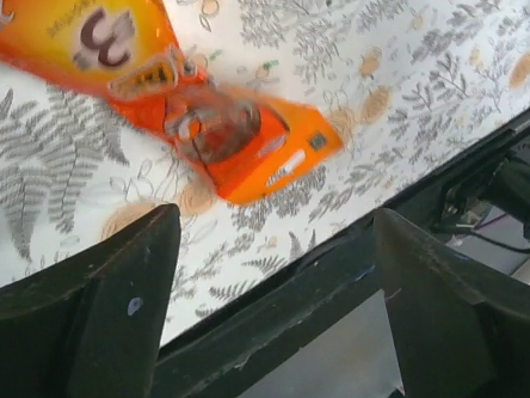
A person stands in front of the camera, facing it. Which of their hands, right or left, is farther from the packet at column 62, row 4?
Left.
If the camera swivels sideways, in which direction, left or right, is the packet at column 62, row 4 lost before it is ever centred?
Right.
